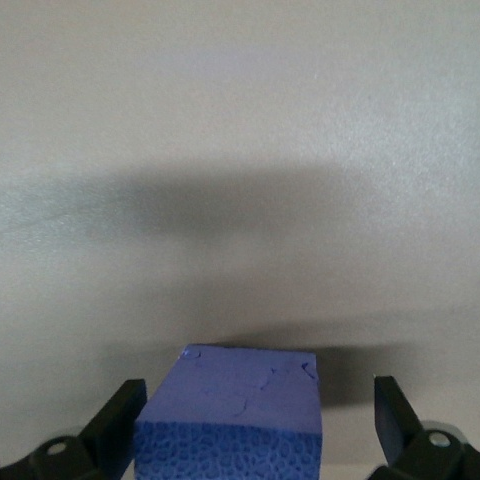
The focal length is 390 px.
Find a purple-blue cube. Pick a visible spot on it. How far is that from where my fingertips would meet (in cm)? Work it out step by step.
Where the fingertips would meet: at (261, 382), depth ≈ 16.4 cm
Purple-blue cube: at (235, 412), depth ≈ 12.7 cm
Forward = object depth - fingertip depth = 12.7 - 16.4 = -3.7 cm
Right of the fingertips ≈ -0.6 cm
Down from the fingertips ≈ -0.3 cm
Distance = √(forward² + right² + down²) = √((-3.7)² + (-0.6)² + (-0.3)²) = 3.8 cm
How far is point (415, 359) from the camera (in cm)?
17.7
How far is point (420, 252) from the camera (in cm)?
17.0
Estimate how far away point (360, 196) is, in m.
0.167
